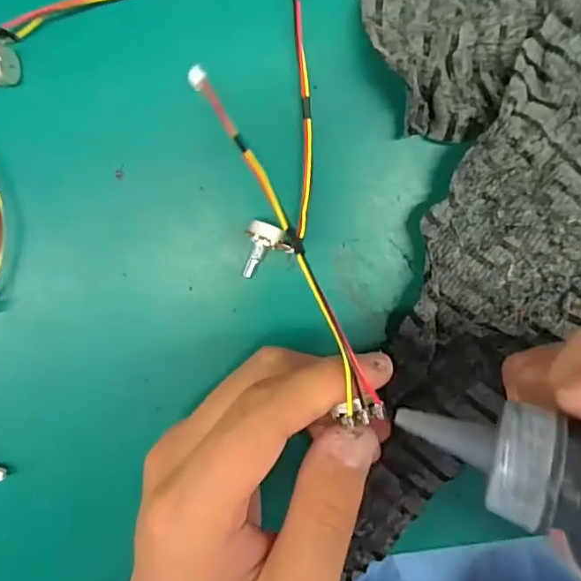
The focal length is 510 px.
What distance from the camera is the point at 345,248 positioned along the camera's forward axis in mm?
227

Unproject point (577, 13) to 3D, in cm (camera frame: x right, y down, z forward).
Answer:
(11.4, -11.2, 20.4)

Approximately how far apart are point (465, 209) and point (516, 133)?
0.04 meters

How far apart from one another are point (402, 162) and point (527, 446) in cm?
13.1

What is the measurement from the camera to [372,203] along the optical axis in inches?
8.95

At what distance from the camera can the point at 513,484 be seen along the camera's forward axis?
13.9 cm

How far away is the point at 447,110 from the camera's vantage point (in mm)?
204

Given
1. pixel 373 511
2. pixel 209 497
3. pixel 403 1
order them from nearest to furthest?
pixel 209 497 < pixel 403 1 < pixel 373 511

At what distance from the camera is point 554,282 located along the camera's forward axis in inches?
8.96

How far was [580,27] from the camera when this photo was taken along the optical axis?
0.20 m

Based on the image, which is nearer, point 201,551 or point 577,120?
point 201,551

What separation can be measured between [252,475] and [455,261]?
0.404 feet

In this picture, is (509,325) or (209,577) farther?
(509,325)

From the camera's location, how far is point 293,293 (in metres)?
0.23

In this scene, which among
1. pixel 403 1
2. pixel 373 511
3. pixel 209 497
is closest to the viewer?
pixel 209 497

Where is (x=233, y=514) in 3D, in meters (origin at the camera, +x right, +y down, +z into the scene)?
(-0.018, 0.065, 0.161)

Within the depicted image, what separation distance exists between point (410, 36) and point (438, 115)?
0.04 metres

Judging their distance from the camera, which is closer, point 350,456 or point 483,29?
point 350,456

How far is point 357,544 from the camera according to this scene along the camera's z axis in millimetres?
244

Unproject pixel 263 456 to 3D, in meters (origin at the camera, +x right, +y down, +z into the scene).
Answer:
(-0.009, 0.048, 0.161)

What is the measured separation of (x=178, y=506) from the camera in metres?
0.16

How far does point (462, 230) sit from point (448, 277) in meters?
0.02

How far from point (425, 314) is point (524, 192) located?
0.07m
